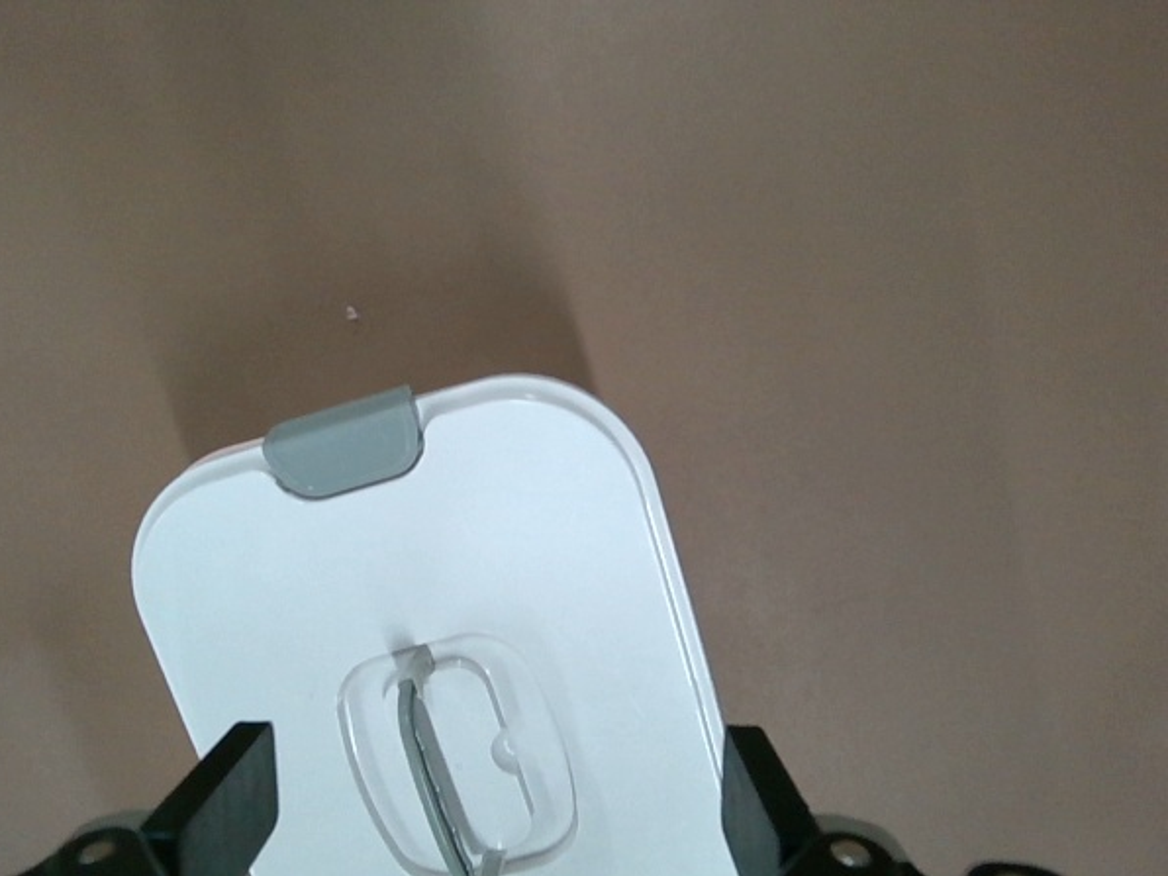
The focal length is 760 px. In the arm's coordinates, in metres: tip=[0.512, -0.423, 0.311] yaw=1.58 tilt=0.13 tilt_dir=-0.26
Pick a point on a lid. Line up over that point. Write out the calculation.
Lid: pixel (430, 583)
Where the gripper would land: (536, 544)
Gap right in the picture ≈ -0.046 m
Gap up in the picture ≈ -0.017 m
Picture right, in the arm's axes = (cos(yaw), sin(yaw)) = (cos(1.58), sin(1.58)) = (-0.009, 1.000)
Picture up, in the arm's axes = (-sin(yaw), cos(yaw)) = (-1.000, -0.009)
Move = gap right × picture right + gap up × picture up = -0.046 × (-0.009, 1.000) + (-0.017) × (-1.000, -0.009) = (0.017, -0.046) m
Goal = tip + move = (0.512, -0.423) + (0.017, -0.046) = (0.529, -0.469) m
Length of the move = √(0.017² + (-0.046)²) = 0.049 m
Lined up before moving (within 0.02 m)? 0.049 ≥ 0.02, so no
